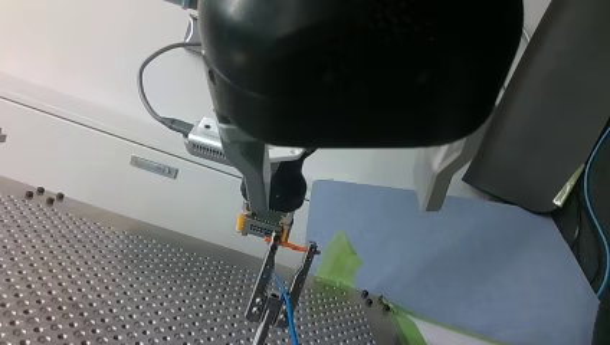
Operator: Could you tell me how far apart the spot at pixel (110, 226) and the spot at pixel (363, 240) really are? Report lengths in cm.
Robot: 57.6 centimetres or so.
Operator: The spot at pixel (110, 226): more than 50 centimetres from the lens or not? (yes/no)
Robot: yes
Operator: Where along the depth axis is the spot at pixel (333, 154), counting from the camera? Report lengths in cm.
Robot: I'd estimate 135.6 centimetres.
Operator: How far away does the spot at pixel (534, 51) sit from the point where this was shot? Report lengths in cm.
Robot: It's about 126.6 centimetres away.
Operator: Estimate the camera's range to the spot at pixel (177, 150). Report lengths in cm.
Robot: The camera is 115.8 centimetres from the spot at pixel (177, 150).
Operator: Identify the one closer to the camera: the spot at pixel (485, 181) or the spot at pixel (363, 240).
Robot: It looks like the spot at pixel (363, 240) is nearer.
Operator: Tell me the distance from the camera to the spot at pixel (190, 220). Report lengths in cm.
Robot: 114.1 centimetres or so.
